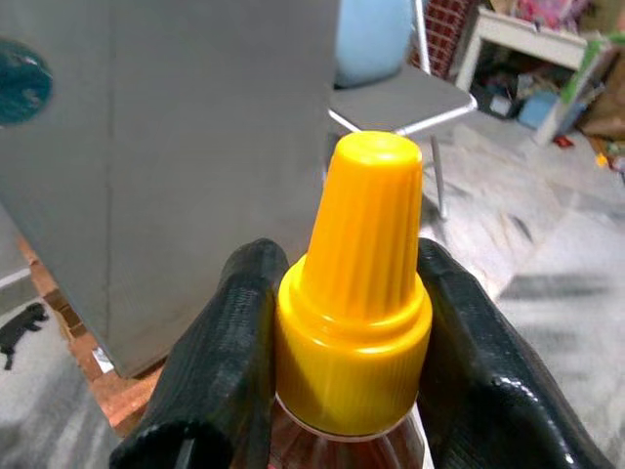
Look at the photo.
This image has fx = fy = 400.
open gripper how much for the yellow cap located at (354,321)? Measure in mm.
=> 26 millimeters
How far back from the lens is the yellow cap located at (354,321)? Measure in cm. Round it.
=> 6 centimeters
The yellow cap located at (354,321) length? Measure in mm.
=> 53 millimeters
